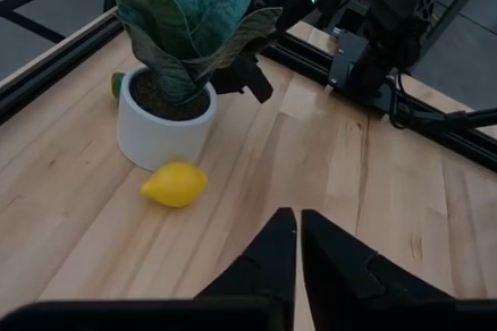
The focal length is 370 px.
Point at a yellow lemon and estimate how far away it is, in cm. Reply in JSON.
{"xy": [175, 185], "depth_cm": 35.3}
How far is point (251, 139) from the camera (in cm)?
47.4
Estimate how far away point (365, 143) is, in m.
0.558
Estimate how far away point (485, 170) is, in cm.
63.5
